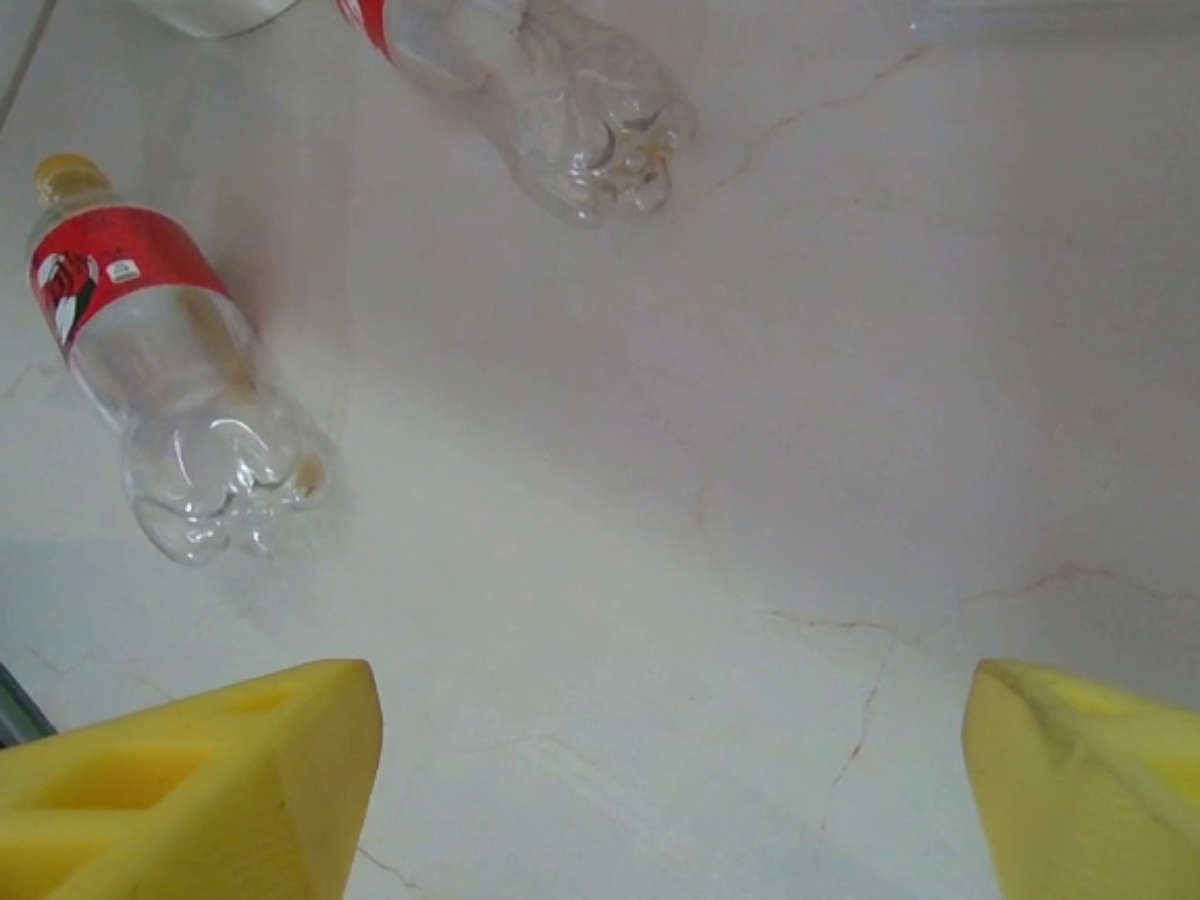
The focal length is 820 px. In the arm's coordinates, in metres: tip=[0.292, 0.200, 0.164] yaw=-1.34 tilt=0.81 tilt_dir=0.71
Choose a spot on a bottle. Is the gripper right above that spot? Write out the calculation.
Bottle: at (223, 458)
Going straight down, the gripper lands at: (906, 650)
Gap right in the image ≈ -0.233 m
Gap up in the image ≈ 0.063 m
Image right, in the arm's axes = (cos(yaw), sin(yaw)) = (cos(-1.34), sin(-1.34)) = (0.229, -0.973)
Image up, in the arm's axes = (-sin(yaw), cos(yaw)) = (0.973, 0.229)
Move = gap right × image right + gap up × image up = -0.233 × (0.229, -0.973) + 0.063 × (0.973, 0.229) = (0.008, 0.241) m
Target = tip + move = (0.292, 0.200) + (0.008, 0.241) = (0.300, 0.441) m
Distance to move = √(0.008² + 0.241²) = 0.241 m
Lined up (within 0.02 m)? 0.241 ≥ 0.02, so no
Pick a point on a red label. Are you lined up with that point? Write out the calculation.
Red label: at (109, 254)
Going straight down, the gripper lands at: (906, 650)
Gap right in the image ≈ -0.305 m
Gap up in the image ≈ 0.153 m
Image right, in the arm's axes = (cos(yaw), sin(yaw)) = (cos(-1.34), sin(-1.34)) = (0.229, -0.973)
Image up, in the arm's axes = (-sin(yaw), cos(yaw)) = (0.973, 0.229)
Move = gap right × image right + gap up × image up = -0.305 × (0.229, -0.973) + 0.153 × (0.973, 0.229) = (0.079, 0.332) m
Target = tip + move = (0.292, 0.200) + (0.079, 0.332) = (0.371, 0.532) m
Distance to move = √(0.079² + 0.332²) = 0.341 m
Lined up (within 0.02 m)? 0.341 ≥ 0.02, so no
